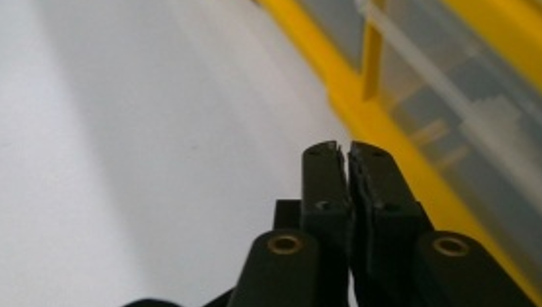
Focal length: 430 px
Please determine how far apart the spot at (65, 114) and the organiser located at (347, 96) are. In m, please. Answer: Around 0.158 metres, point to point.
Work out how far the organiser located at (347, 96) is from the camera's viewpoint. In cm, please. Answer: I'd estimate 19.3 centimetres.
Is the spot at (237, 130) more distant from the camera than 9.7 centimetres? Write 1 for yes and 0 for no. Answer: 1
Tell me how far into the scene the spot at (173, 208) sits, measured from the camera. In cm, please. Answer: Roughly 20.9 centimetres from the viewpoint.
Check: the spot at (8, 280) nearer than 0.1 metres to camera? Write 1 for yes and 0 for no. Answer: 0
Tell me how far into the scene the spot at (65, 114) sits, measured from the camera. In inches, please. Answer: Looks like 9.6 inches.
